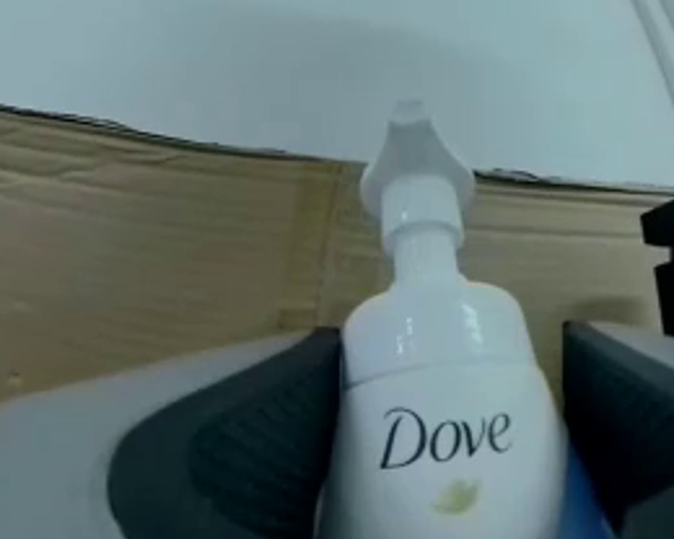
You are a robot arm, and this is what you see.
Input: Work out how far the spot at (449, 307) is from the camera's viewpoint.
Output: 8.5 centimeters.
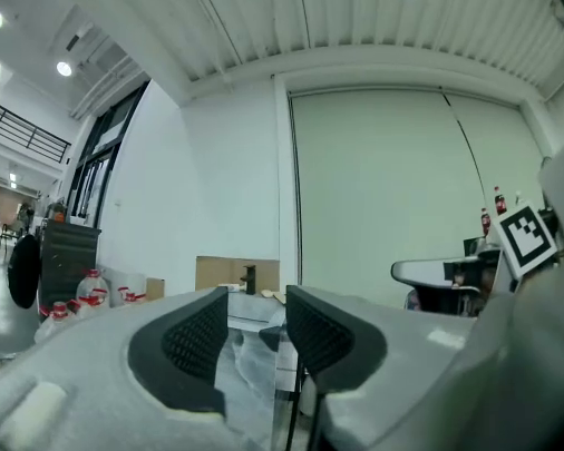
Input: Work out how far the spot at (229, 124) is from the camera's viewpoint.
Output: 130.3 centimeters.
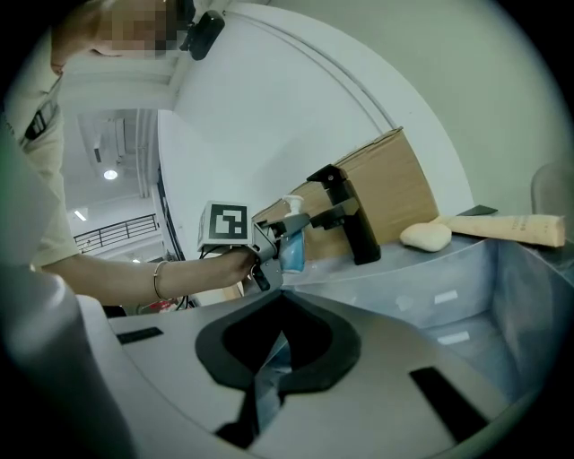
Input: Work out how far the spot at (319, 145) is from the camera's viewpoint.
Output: 31.8 centimeters.
